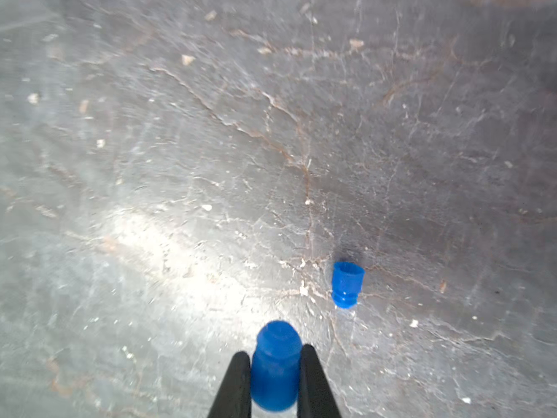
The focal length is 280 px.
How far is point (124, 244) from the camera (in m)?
0.172
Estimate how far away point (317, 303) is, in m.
0.165
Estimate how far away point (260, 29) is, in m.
0.149
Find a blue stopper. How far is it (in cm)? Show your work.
Position in the image: (276, 357)
Edge pixels: (251, 363), (299, 367)
Span in pixels = √((299 - 251)² + (367 - 363)²) = 48 px
True span ≈ 1.5 cm
Distance = focal length × true span / span in pixels = 280 × 1.5 / 48 = 8.8 cm
